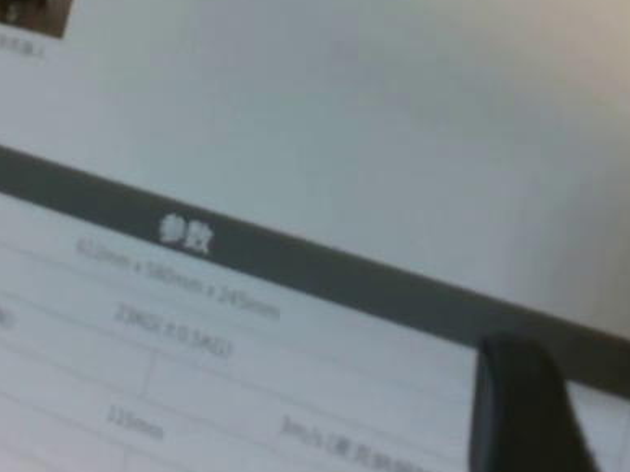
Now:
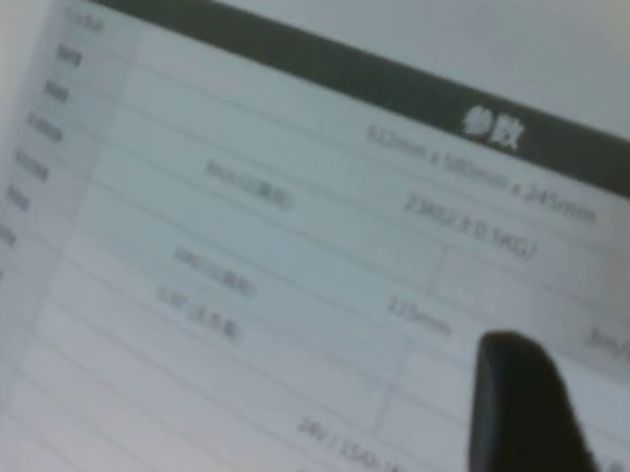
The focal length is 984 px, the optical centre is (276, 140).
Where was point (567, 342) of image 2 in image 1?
[264, 435]
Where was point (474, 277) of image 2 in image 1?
[180, 380]
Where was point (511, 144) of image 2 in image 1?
[203, 248]
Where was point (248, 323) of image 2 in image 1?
out of view
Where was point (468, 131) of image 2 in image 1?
[164, 239]
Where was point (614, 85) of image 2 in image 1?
[284, 186]
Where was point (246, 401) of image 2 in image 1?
out of view
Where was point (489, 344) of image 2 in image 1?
on the gripper
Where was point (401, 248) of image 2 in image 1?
[115, 357]
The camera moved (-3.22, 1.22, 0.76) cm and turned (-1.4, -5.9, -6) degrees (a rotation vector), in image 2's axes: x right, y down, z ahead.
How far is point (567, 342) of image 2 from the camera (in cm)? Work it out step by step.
In image 1: (264, 435)
Lens distortion: small
With the camera's turn undone = (264, 435) rotated by (1.4, 5.9, 6) degrees = (336, 412)
Disparity in x = 336 - 567 = -231 px
Pixels from centre = 336 - 276 = 60 px
Depth = (focal length * move right - pixels from centre * move ahead) / disparity = (984 * (-3.22) - 60 * 0.76) / (-231) = (-3168.48 - 45.6) / (-231) = -3214.08 / (-231) = 13.9 cm
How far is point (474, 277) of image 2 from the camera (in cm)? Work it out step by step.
In image 1: (180, 380)
Lens distortion: small
With the camera's turn undone = (180, 380) rotated by (1.4, 5.9, 6) degrees = (259, 347)
Disparity in x = 259 - 474 = -215 px
Pixels from centre = 259 - 276 = -17 px
Depth = (focal length * move right - pixels from centre * move ahead) / disparity = (984 * (-3.22) - (-17) * 0.76) / (-215) = (-3168.48 - (-12.92)) / (-215) = -3155.56 / (-215) = 14.7 cm
